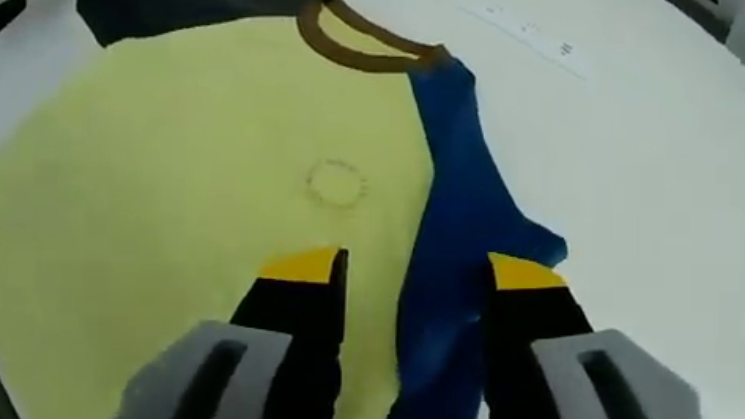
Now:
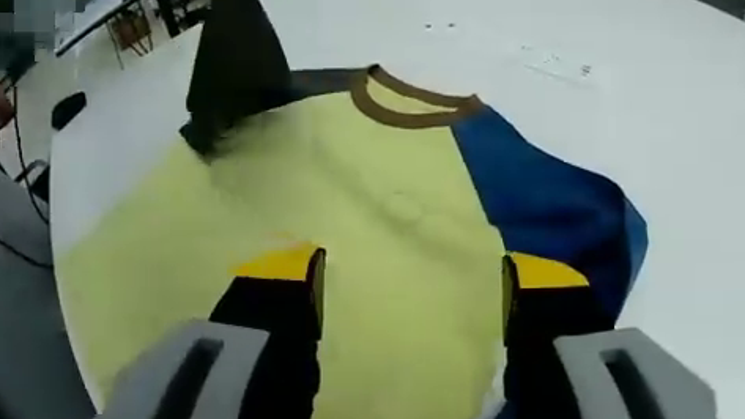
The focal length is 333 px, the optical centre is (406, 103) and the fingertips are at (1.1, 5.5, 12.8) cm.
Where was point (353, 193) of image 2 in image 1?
[284, 137]
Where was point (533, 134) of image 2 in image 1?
[485, 107]
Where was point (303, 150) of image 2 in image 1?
[235, 77]
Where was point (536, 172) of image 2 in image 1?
[478, 152]
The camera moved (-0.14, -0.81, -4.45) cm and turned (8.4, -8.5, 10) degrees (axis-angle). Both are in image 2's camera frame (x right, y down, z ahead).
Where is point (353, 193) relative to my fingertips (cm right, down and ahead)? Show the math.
Same point in image 1: (284, 137)
Lens distortion: too large to triangulate
Depth by eye ≈ 24.2 cm
Right of the camera ≈ -4.0 cm
Down from the camera ≈ 6.8 cm
Offset = (right, down, depth) − fingertips = (-4.0, 6.8, 24.2) − (1.1, 5.5, 12.8) = (-5.1, 1.3, 11.4) cm
If I closed now, would that point be between the fingertips? no
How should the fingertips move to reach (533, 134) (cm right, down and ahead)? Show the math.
Same point in image 1: (485, 107)
Lens distortion: too large to triangulate
Depth by eye ≈ 28.4 cm
Right of the camera ≈ 11.4 cm
Down from the camera ≈ 2.8 cm
Offset = (right, down, depth) − fingertips = (11.4, 2.8, 28.4) − (1.1, 5.5, 12.8) = (10.3, -2.7, 15.6) cm
If I closed now, would that point be between the fingertips? no
